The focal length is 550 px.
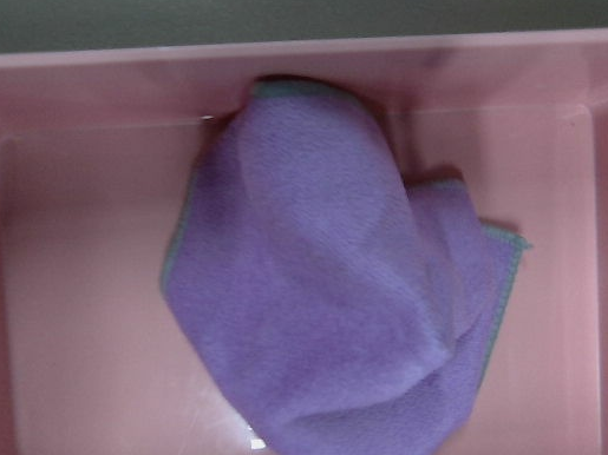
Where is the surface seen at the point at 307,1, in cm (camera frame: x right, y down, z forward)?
(0.2, -11.4, 27.2)

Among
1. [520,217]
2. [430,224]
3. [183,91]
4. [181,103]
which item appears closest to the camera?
[183,91]

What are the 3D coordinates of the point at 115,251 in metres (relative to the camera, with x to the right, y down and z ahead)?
(-0.094, 0.012, 0.270)

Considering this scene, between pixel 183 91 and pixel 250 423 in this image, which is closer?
pixel 183 91

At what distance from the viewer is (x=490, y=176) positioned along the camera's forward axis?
0.28m

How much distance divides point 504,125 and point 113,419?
24.8cm

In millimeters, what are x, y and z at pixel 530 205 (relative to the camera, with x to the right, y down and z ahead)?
(117, -11, 285)

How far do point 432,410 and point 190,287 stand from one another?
12.6cm

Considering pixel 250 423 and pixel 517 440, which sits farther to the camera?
pixel 517 440

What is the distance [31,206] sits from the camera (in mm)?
264

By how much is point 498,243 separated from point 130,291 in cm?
18.6

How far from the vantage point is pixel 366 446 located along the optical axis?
24.3 cm

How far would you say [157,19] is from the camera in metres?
0.27

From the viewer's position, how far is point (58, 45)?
26.4 cm

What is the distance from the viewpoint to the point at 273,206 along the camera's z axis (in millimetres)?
208

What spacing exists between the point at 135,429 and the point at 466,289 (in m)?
0.18

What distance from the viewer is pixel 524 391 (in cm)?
29.0

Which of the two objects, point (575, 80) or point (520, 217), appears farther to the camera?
point (520, 217)

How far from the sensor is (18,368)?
26.8 cm

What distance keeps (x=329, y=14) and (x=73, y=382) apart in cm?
22.5

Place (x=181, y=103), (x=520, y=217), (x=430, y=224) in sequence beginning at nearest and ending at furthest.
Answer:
(x=181, y=103), (x=430, y=224), (x=520, y=217)

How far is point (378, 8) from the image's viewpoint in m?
0.28

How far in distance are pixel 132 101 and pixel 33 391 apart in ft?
0.51
